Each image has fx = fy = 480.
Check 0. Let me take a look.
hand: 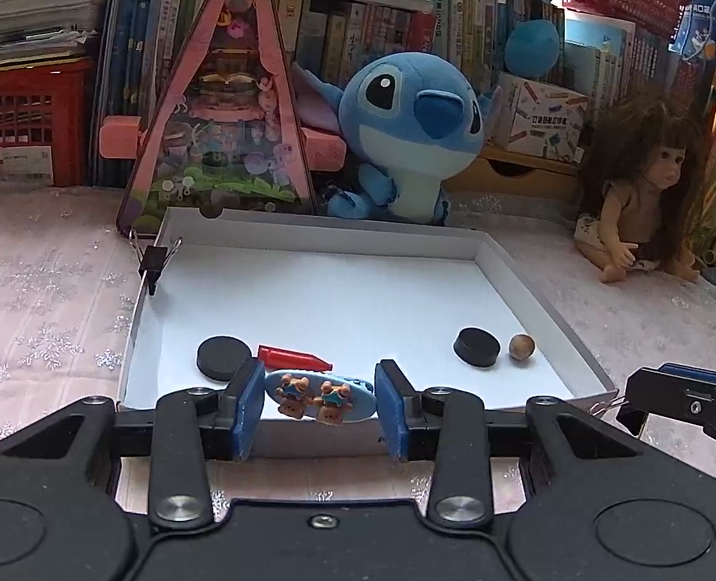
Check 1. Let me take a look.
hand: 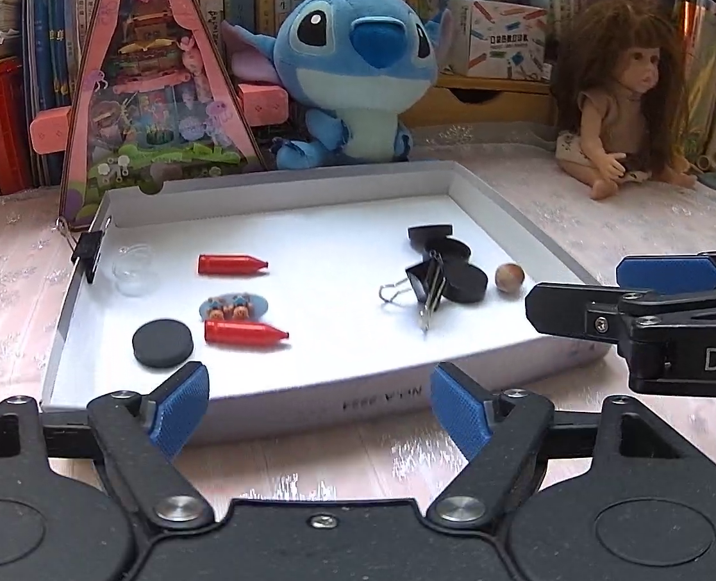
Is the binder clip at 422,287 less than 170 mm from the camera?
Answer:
no
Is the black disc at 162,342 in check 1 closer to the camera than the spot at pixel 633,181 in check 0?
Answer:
yes
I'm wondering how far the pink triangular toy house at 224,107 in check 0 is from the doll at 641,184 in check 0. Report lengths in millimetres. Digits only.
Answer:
502
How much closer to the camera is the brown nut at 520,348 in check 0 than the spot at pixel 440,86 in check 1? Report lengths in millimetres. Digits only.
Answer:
163
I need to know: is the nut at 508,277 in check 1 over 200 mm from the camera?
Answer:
yes
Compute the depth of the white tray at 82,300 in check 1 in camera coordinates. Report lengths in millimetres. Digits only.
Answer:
243
